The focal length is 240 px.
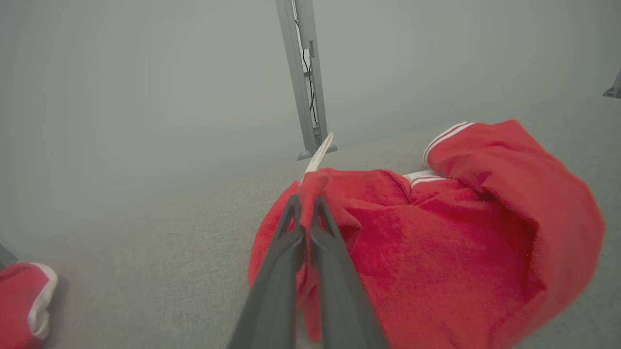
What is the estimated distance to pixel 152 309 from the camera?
0.189 metres

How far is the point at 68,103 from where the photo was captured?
0.480 m

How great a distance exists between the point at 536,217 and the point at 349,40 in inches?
20.56

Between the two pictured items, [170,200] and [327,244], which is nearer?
[327,244]

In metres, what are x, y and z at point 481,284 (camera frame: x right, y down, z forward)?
(0.104, 0.069, 0.142)

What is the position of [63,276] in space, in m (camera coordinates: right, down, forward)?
(-0.267, 0.115, 0.245)

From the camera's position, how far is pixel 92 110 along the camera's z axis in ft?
1.630

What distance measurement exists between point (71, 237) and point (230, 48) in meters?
0.424

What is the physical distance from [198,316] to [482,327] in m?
0.187

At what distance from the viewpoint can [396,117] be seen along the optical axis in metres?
0.668

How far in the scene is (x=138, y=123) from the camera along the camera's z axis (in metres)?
0.533

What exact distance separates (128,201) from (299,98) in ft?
1.736

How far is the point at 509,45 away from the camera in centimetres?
60.3

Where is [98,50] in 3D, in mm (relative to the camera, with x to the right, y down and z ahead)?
(-411, -234, 444)

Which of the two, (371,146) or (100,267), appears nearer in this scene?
(100,267)

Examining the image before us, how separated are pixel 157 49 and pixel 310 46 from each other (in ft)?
1.030

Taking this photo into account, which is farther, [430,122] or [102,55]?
[430,122]

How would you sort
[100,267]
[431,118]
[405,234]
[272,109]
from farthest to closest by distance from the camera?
[431,118]
[272,109]
[100,267]
[405,234]

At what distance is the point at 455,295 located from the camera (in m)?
0.141

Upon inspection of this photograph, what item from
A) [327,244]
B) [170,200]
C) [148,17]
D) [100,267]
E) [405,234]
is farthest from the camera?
[148,17]

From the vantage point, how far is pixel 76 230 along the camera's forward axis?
1.104ft

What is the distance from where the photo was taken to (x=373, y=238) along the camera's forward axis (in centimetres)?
16.8

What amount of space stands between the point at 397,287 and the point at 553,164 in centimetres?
15.0
